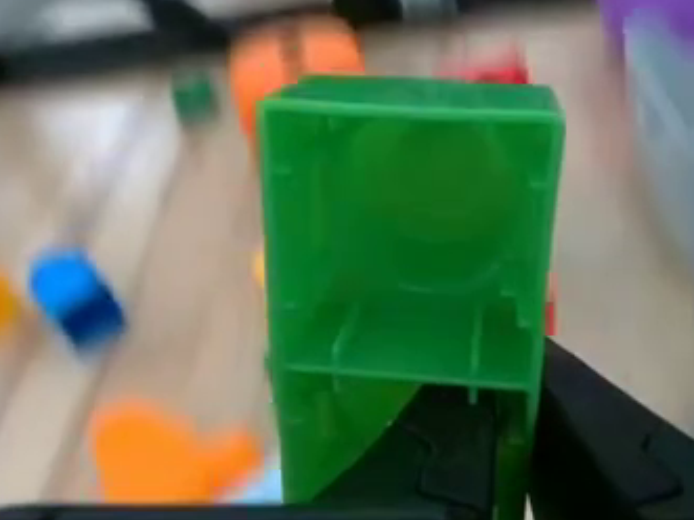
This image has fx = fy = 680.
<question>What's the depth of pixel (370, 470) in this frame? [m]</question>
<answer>0.064m</answer>
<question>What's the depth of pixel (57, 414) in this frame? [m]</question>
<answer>0.357m</answer>
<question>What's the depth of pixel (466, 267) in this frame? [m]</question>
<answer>0.086m</answer>
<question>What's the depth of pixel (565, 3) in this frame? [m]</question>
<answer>0.566m</answer>
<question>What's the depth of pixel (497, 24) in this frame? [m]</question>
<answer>0.569m</answer>
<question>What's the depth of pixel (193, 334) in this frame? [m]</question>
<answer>0.376m</answer>
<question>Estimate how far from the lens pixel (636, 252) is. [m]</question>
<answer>0.343m</answer>
